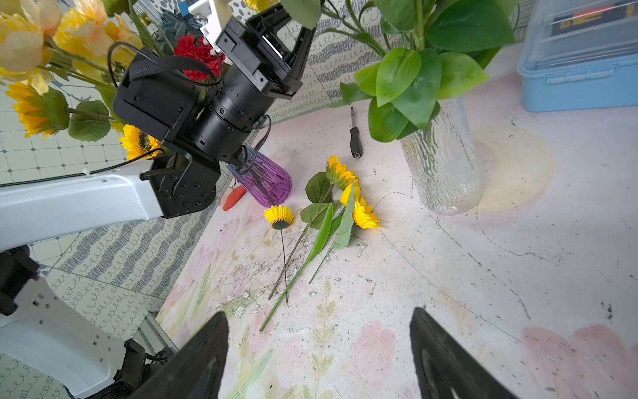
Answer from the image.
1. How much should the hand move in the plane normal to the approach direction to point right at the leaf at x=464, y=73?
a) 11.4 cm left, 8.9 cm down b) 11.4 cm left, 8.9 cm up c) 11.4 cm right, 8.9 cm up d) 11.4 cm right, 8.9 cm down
c
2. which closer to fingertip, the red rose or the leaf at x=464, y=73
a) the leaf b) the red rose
a
